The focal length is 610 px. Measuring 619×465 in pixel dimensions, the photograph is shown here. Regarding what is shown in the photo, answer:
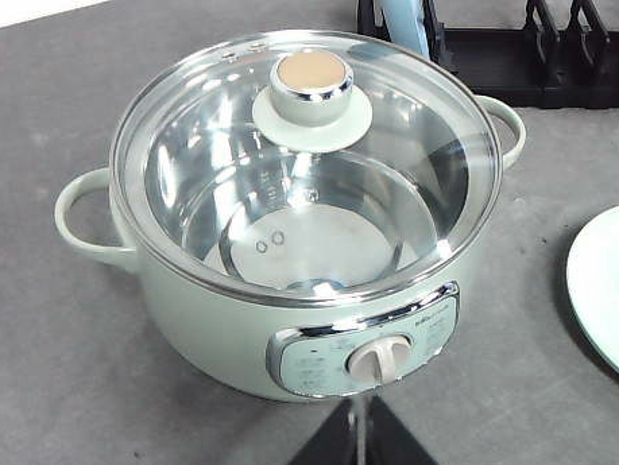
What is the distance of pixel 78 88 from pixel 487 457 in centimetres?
53.5

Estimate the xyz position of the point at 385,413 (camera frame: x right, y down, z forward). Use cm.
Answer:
(1.4, 3.4, 11.2)

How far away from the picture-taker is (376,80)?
46.2 cm

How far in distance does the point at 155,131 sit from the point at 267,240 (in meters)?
0.113

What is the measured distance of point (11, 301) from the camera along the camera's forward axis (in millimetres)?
496

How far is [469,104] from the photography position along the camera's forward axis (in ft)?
1.389

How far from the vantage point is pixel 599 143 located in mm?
602

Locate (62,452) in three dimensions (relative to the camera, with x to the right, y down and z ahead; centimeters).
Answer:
(-16.1, 14.5, 41.5)

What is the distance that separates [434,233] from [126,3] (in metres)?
0.512

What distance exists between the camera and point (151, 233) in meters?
0.353

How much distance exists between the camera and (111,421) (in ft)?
1.404

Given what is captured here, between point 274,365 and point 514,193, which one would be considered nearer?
point 274,365

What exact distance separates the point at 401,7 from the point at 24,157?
0.367 metres

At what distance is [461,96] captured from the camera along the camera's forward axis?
0.428 metres

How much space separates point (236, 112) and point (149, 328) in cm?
17.5

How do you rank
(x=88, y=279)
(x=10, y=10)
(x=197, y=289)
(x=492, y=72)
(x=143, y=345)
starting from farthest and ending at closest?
(x=10, y=10), (x=492, y=72), (x=88, y=279), (x=143, y=345), (x=197, y=289)

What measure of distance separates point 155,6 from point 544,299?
565mm

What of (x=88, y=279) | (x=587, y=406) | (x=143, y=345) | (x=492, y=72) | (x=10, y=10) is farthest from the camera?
(x=10, y=10)

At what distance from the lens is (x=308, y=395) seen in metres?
0.374

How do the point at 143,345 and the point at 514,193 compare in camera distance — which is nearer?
the point at 143,345

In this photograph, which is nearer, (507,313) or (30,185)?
(507,313)

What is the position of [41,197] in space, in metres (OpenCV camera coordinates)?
(-0.233, -0.030, 0.568)

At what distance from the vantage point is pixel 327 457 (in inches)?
3.86
